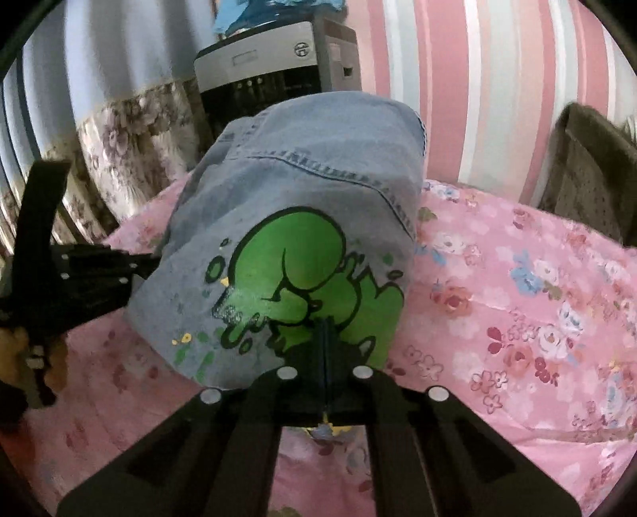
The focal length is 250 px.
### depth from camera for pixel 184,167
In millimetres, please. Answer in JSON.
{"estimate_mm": 608}

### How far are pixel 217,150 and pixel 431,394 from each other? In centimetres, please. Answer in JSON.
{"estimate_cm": 22.5}

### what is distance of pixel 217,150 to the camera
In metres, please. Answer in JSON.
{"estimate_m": 0.187}

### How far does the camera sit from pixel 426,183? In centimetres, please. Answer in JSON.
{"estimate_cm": 30.8}

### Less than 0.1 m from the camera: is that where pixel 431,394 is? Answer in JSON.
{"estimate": true}

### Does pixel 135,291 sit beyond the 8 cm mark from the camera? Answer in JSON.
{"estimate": true}

